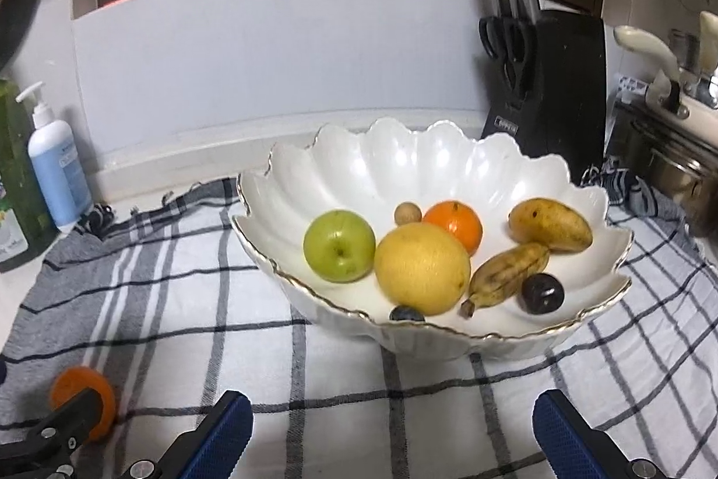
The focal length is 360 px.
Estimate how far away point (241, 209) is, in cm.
32.0
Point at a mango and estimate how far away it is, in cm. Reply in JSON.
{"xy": [550, 224], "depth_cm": 24.5}
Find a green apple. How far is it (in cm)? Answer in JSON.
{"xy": [338, 246], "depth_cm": 22.4}
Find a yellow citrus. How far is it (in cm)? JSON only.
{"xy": [422, 268], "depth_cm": 20.4}
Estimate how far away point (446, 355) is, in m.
0.170
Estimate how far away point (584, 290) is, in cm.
21.9
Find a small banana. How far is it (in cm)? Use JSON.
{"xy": [506, 271], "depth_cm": 22.9}
